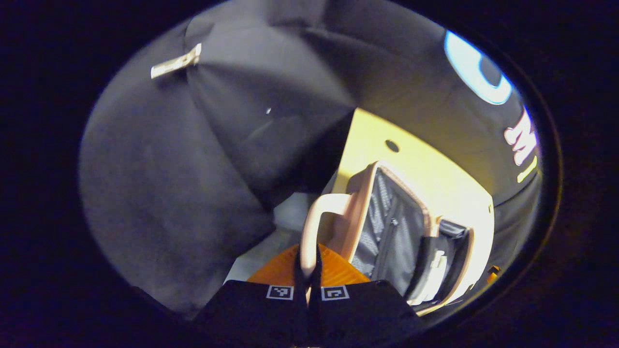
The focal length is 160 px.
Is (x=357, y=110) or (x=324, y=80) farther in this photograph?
(x=357, y=110)

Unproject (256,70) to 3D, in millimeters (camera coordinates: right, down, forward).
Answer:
(-118, -271, 256)

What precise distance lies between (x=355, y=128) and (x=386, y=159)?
137mm

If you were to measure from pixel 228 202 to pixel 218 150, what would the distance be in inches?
6.99

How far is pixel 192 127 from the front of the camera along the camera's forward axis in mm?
232

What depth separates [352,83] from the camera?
1.178ft

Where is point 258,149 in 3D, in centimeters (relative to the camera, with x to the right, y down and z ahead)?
(-15.3, -9.4, 44.7)

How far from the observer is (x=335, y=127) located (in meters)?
0.557

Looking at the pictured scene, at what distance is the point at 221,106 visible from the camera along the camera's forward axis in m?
0.268

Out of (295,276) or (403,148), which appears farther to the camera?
(403,148)

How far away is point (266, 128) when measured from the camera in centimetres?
41.7

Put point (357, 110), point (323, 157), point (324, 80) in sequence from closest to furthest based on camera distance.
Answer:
point (324, 80) < point (357, 110) < point (323, 157)

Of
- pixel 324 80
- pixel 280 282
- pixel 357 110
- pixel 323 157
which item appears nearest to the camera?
pixel 280 282

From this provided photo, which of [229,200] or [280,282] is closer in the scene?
[280,282]

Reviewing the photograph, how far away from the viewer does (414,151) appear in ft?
1.384

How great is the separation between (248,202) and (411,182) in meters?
0.491

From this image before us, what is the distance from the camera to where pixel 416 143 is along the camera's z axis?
44.2 cm

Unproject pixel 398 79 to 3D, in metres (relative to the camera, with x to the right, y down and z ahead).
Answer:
(0.222, -0.275, 0.260)

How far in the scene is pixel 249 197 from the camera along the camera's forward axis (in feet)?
1.481

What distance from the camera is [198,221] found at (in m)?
0.339

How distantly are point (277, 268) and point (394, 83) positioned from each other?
46.4 centimetres

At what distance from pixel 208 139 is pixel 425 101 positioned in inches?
21.42

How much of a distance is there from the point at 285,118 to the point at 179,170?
338 millimetres
